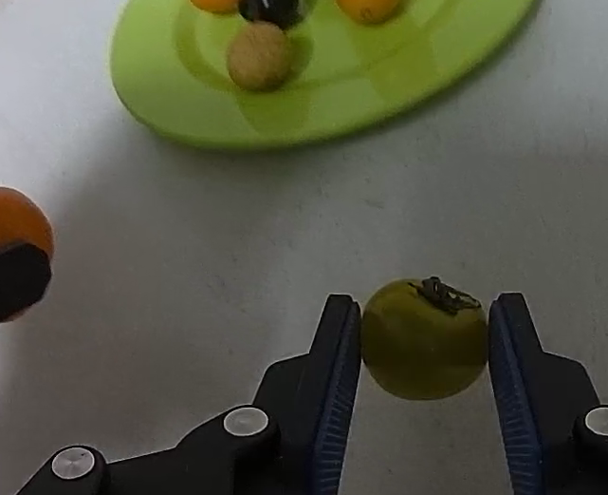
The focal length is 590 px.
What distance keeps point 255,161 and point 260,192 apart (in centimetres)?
1.6

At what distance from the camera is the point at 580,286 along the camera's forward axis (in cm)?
16.1

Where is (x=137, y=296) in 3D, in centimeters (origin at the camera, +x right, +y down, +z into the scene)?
(-6.4, 2.0, 21.6)

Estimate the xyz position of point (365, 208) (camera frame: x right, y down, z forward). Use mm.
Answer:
(21, -13, 201)

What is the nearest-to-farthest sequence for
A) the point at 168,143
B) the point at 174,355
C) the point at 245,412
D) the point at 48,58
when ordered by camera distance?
the point at 245,412
the point at 174,355
the point at 168,143
the point at 48,58

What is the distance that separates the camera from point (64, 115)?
294 millimetres

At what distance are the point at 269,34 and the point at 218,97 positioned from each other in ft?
0.113

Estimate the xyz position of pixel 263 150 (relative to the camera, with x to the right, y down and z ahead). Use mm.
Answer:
(-17, -38, 230)

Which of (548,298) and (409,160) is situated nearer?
(548,298)

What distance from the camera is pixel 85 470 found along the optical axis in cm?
7.6

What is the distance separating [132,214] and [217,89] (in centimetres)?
6.4

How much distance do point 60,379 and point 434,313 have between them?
158 millimetres

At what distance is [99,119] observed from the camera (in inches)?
11.03

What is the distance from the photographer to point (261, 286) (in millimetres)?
200

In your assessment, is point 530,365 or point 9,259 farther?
point 9,259

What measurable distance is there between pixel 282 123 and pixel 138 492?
0.517 ft

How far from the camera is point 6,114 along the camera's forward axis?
320 mm

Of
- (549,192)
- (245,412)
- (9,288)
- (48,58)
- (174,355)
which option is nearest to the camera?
(245,412)

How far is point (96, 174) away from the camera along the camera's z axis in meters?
0.259

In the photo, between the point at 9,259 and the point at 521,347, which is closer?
the point at 521,347

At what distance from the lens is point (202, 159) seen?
0.239 m

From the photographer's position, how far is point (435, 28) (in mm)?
218

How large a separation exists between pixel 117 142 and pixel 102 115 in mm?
27
